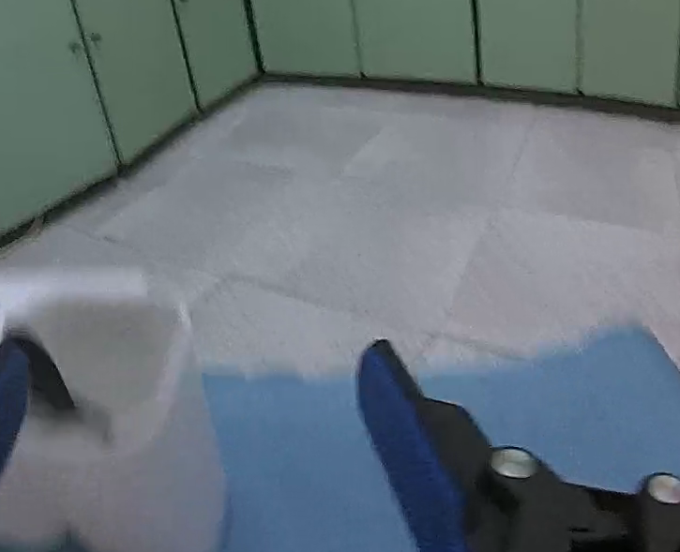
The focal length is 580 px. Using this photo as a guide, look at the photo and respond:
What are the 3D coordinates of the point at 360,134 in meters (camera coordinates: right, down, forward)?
(0.075, -0.454, 1.845)

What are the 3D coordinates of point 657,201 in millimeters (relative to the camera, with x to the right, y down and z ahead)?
(859, -160, 1359)

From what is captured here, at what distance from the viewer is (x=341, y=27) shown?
2063mm

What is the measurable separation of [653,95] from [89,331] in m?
1.966

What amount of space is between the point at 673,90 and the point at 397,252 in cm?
118.0

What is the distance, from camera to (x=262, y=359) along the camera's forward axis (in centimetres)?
107.3

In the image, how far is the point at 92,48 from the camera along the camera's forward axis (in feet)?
4.945

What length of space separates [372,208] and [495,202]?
12.57 inches

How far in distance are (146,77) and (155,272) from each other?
80.0 cm

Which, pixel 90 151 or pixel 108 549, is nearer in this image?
pixel 108 549

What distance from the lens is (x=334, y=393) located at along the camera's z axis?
0.327 m

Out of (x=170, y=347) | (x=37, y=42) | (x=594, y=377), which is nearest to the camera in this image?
(x=170, y=347)

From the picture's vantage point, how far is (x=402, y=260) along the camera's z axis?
1.284 metres

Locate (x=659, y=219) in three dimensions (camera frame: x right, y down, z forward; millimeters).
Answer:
(821, -107, 1295)

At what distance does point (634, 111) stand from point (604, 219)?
0.693 m

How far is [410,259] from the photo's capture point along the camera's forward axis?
128.3 cm

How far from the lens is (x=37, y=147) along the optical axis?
143.3cm

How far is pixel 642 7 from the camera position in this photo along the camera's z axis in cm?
151.2

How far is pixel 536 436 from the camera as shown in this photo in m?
0.284

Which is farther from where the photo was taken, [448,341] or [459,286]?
[459,286]

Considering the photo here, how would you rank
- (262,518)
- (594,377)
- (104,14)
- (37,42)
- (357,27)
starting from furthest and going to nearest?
(357,27) > (104,14) > (37,42) > (594,377) > (262,518)

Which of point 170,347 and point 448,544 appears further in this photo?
point 170,347

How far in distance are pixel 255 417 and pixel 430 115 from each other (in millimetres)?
1752
